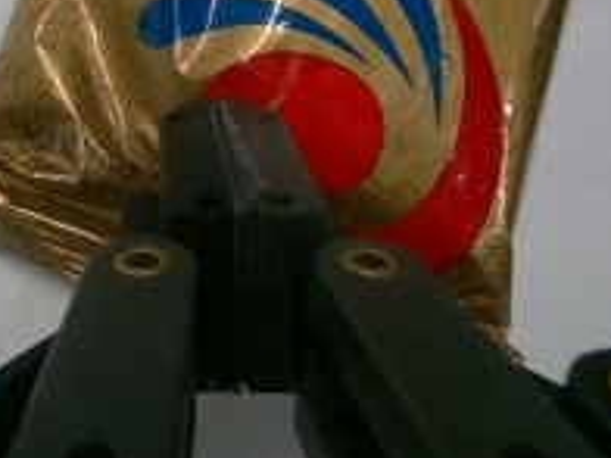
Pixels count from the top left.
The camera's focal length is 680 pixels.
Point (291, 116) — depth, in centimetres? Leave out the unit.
9
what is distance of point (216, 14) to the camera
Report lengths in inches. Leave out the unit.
4
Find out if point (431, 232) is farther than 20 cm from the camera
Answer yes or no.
no
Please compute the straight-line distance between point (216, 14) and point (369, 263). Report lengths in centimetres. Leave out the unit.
4
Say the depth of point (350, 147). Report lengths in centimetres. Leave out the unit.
9
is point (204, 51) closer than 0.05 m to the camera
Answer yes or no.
no
